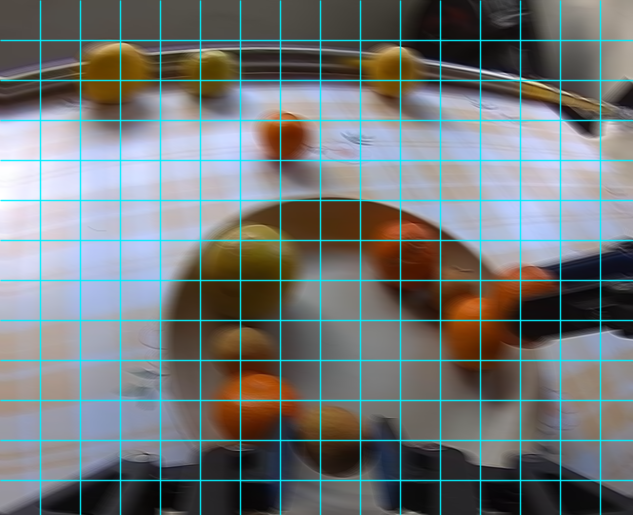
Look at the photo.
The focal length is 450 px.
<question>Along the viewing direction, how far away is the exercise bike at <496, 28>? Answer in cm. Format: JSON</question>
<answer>{"answer_cm": 103.8}</answer>
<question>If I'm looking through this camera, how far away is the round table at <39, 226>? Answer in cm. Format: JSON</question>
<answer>{"answer_cm": 25.1}</answer>
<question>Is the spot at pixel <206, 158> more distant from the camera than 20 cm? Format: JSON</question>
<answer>{"answer": true}</answer>
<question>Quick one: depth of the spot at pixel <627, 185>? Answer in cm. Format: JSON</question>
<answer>{"answer_cm": 47.0}</answer>
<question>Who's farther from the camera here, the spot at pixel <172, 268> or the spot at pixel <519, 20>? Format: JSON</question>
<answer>{"answer": "spot at pixel <519, 20>"}</answer>
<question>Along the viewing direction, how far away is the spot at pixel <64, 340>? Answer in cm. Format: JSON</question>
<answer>{"answer_cm": 20.4}</answer>
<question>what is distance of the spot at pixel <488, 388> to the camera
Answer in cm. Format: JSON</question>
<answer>{"answer_cm": 22.7}</answer>
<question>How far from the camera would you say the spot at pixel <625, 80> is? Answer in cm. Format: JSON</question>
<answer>{"answer_cm": 98.6}</answer>
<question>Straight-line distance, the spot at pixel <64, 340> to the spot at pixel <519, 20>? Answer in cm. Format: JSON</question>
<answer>{"answer_cm": 123.3}</answer>
